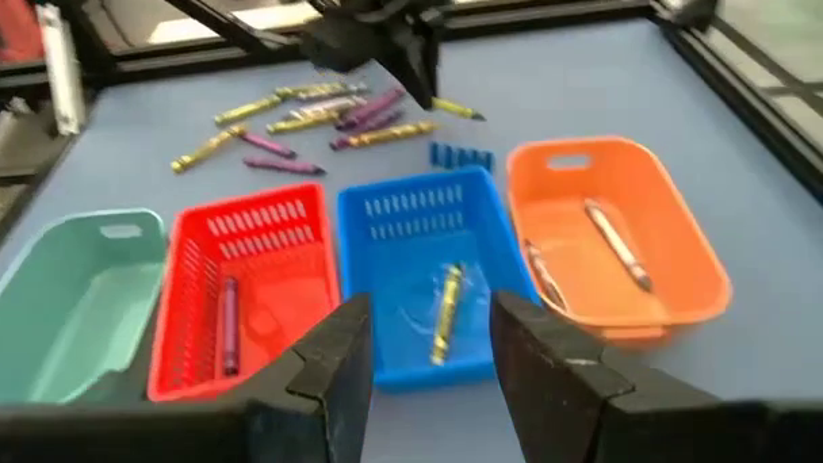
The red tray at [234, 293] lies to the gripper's left.
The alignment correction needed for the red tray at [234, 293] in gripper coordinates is 5 inches left and 4 inches down.
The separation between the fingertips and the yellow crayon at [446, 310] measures 8 inches.
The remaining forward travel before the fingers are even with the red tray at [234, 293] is 8 inches.
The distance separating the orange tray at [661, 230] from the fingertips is 10 inches.
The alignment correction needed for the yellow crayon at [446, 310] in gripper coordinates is 1 inch to the right and 4 inches down.
